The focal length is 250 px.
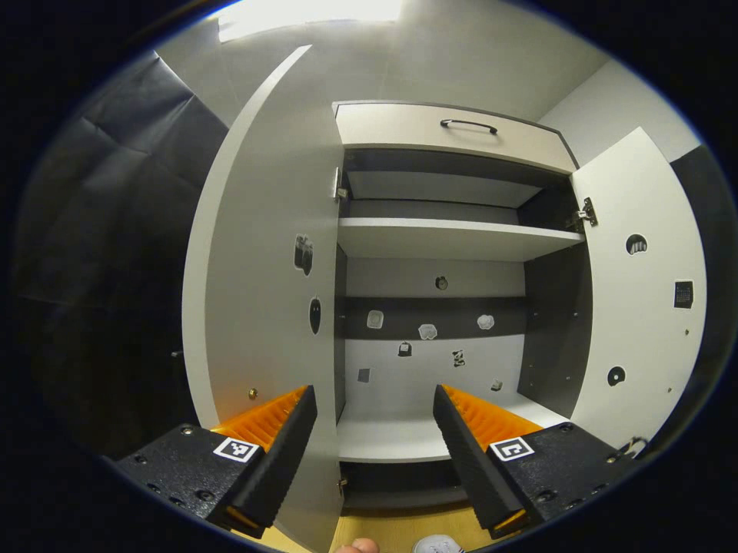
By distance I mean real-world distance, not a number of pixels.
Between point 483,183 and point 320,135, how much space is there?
392 mm

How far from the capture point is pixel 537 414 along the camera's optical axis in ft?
1.14

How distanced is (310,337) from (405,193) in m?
0.46

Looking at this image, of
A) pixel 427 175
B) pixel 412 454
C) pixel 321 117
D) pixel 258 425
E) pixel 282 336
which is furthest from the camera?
pixel 427 175

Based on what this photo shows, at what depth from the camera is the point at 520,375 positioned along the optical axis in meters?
0.50

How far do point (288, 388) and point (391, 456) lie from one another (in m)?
0.31

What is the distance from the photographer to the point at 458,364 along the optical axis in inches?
20.76

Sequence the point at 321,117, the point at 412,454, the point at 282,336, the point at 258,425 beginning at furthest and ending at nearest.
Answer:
1. the point at 412,454
2. the point at 321,117
3. the point at 282,336
4. the point at 258,425

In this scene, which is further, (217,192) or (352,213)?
(352,213)

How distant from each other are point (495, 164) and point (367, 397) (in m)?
0.65

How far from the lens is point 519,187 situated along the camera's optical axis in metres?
0.45

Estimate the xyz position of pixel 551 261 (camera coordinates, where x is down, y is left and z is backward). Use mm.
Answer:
(-39, -399, -430)

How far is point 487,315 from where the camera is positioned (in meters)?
0.53

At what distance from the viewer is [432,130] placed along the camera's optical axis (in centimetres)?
37.0

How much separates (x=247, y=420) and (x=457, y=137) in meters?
0.51

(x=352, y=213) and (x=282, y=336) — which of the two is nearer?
(x=282, y=336)

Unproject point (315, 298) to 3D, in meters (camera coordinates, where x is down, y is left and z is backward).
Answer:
(0.025, 0.053, -0.240)

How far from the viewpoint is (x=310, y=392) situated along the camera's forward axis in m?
0.14

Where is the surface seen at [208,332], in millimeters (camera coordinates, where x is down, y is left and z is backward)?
(27, 68, -86)

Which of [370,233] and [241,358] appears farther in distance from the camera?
[370,233]

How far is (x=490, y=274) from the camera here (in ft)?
1.76

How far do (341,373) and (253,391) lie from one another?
41.8 cm

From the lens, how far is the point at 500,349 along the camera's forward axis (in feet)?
1.72
